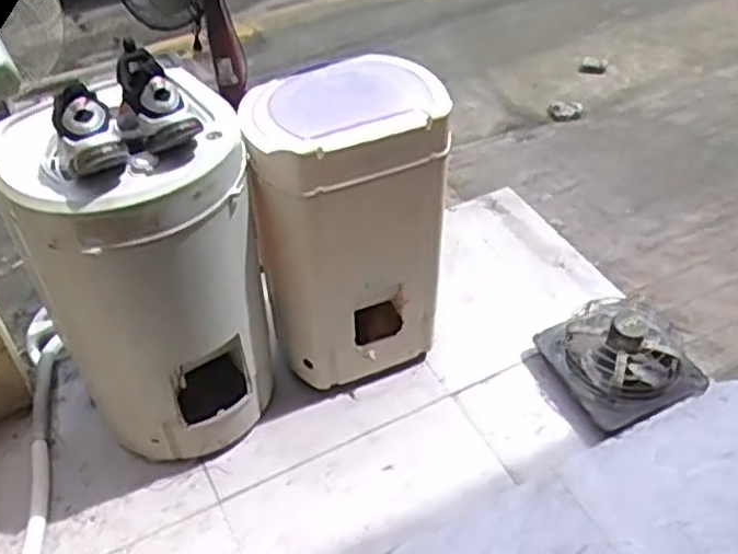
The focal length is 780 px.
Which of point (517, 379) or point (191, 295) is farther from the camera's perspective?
point (517, 379)

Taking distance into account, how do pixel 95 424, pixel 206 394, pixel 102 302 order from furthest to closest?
pixel 95 424 → pixel 206 394 → pixel 102 302

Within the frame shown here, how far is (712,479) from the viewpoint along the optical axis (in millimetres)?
1599

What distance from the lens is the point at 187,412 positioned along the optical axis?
1717 millimetres

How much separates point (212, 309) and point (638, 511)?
938 millimetres

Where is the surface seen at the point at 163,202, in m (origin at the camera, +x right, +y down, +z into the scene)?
(-0.343, -0.125, 1.299)

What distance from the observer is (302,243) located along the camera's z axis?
1612mm

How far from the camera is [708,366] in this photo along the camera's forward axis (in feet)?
7.354

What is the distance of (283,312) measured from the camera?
1.891 metres

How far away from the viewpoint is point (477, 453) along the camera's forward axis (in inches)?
74.88

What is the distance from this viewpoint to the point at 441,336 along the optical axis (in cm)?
211.6

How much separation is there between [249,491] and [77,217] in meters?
0.810

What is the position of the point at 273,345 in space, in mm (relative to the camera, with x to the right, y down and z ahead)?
(-243, 173, 1977)

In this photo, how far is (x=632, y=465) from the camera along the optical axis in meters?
1.610

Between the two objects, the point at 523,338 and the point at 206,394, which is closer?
the point at 206,394

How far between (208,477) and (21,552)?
416 millimetres

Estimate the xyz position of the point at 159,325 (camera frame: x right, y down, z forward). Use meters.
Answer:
(-0.415, 0.096, 1.543)

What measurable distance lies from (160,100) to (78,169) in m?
0.174

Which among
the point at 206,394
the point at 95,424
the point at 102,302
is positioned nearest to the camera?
the point at 102,302

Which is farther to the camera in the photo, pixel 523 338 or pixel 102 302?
pixel 523 338

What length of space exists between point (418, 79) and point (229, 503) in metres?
1.020

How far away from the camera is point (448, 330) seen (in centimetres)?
214.8

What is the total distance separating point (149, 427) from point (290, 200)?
24.78 inches
